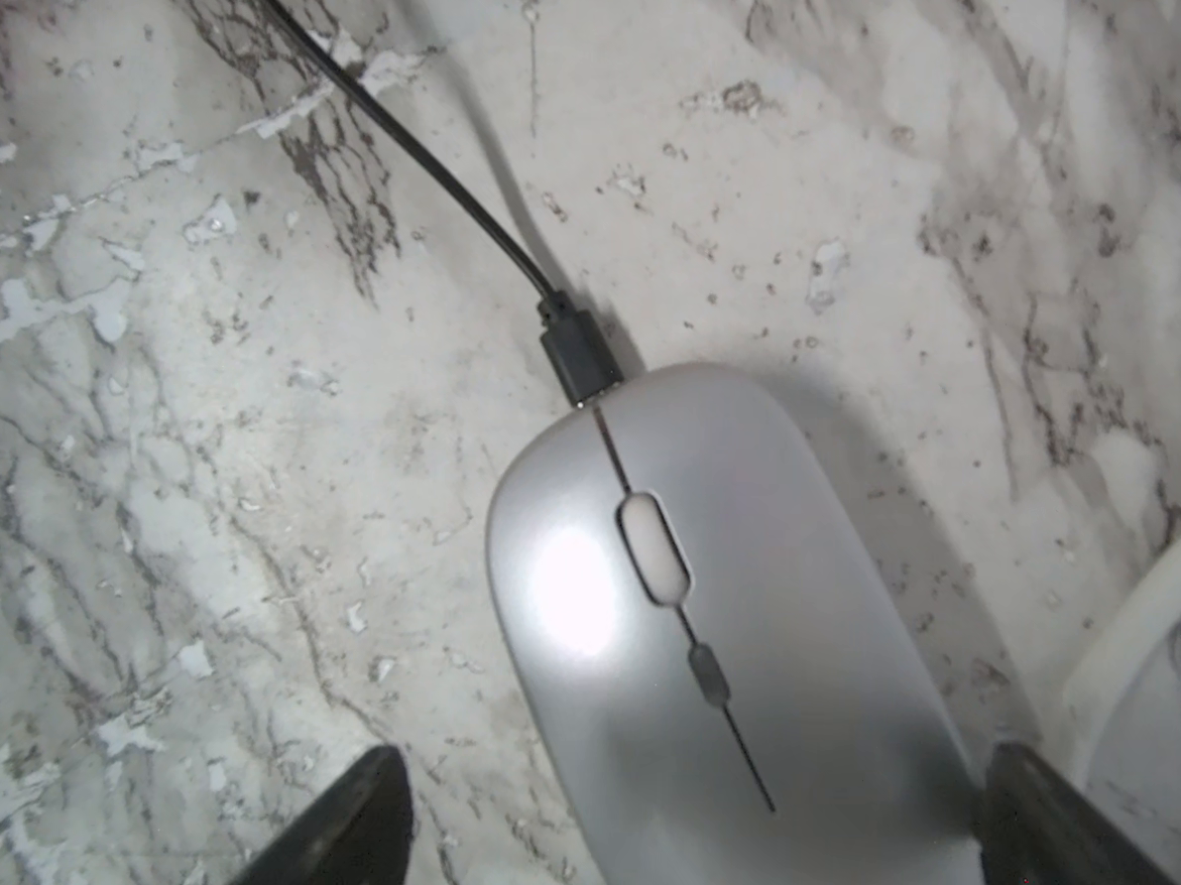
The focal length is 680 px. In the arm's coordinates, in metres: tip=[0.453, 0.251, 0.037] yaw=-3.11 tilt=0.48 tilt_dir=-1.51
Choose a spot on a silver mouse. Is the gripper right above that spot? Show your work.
Silver mouse: pixel (732, 641)
Spot straight below the gripper: (680, 791)
Gap right in the picture ≈ 0.008 m
Gap up in the picture ≈ 0.021 m
Picture right, in the arm's axes = (cos(yaw), sin(yaw)) = (cos(-3.11), sin(-3.11)) = (-1.000, -0.032)
Picture up, in the arm's axes = (-sin(yaw), cos(yaw)) = (0.032, -1.000)
Move = gap right × picture right + gap up × picture up = 0.008 × (-1.000, -0.032) + 0.021 × (0.032, -1.000) = (-0.007, -0.021) m
New position = tip + move = (0.453, 0.251) + (-0.007, -0.021) = (0.446, 0.230) m
Distance to move = √((-0.007)² + (-0.021)²) = 0.022 m
Lined up (within 0.02 m)? 0.022 ≥ 0.02, so no
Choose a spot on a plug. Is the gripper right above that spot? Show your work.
Plug: pixel (584, 356)
Spot straight below the gripper: (680, 791)
Gap right in the picture ≈ -0.017 m
Gap up in the picture ≈ 0.059 m
Picture right, in the arm's axes = (cos(yaw), sin(yaw)) = (cos(-3.11), sin(-3.11)) = (-1.000, -0.032)
Picture up, in the arm's axes = (-sin(yaw), cos(yaw)) = (0.032, -1.000)
Move = gap right × picture right + gap up × picture up = -0.017 × (-1.000, -0.032) + 0.059 × (0.032, -1.000) = (0.019, -0.058) m
New position = tip + move = (0.453, 0.251) + (0.019, -0.058) = (0.472, 0.193) m
Distance to move = √(0.019² + (-0.058)²) = 0.061 m
Lined up (within 0.02 m)? 0.061 ≥ 0.02, so no
